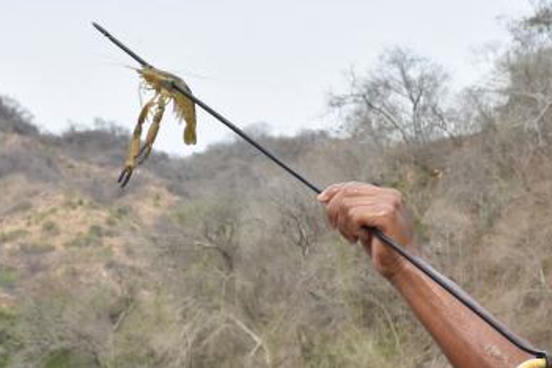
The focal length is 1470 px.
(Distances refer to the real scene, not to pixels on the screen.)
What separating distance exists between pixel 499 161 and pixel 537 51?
12.9ft

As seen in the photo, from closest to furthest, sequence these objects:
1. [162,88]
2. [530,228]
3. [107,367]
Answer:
1. [162,88]
2. [530,228]
3. [107,367]

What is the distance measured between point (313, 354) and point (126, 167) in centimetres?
4479

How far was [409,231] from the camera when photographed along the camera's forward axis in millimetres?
2408

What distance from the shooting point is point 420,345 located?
44404 mm

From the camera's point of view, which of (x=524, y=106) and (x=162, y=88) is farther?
(x=524, y=106)

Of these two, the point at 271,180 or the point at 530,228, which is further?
the point at 271,180

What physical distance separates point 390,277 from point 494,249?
41584mm

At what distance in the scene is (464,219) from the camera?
151 ft

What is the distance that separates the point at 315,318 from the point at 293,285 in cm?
148

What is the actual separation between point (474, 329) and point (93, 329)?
2055 inches

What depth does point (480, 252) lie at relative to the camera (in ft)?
147

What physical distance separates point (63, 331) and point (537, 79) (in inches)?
758

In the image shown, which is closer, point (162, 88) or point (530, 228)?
point (162, 88)

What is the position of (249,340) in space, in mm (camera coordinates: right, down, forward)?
(-896, 5225, 49189)

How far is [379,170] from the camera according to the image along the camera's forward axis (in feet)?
167

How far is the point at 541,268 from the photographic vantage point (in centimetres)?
4088

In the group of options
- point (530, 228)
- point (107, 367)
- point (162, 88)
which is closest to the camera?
point (162, 88)

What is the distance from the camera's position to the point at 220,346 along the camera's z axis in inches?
1940

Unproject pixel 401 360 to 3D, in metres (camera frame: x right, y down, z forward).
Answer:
(3.77, 5.31, 43.98)

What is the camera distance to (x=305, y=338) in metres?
48.0

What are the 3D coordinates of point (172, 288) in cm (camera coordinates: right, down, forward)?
(-362, 365, 5164)

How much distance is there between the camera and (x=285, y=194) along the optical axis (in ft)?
174
